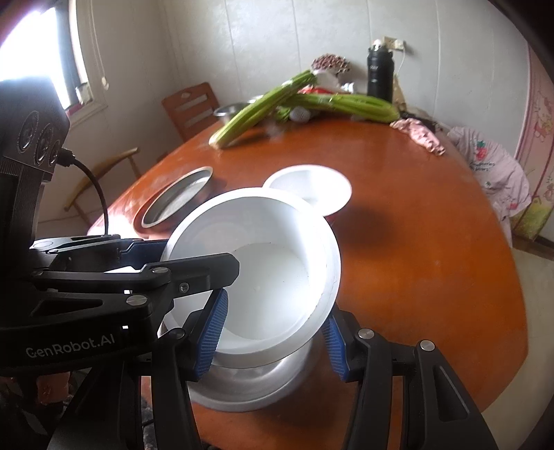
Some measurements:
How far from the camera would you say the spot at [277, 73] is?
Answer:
38.3 in
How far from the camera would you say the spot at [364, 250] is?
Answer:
9.6 in
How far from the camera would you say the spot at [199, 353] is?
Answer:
2.7 in
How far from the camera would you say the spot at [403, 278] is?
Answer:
8.2 in
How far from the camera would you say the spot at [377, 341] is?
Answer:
2.7 in
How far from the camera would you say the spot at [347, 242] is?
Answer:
10.1 in
